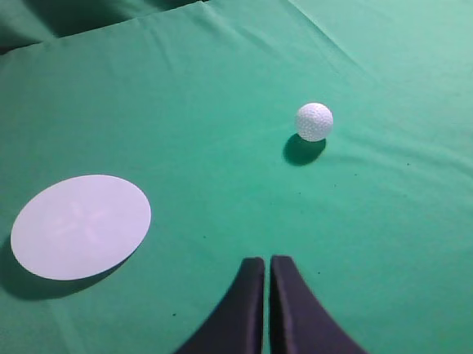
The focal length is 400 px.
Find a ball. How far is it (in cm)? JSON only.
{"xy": [314, 121], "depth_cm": 39.6}
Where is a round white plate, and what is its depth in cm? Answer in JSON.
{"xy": [87, 222], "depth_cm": 36.6}
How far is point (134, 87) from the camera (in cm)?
52.2
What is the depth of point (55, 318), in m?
0.31
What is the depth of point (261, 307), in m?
0.09
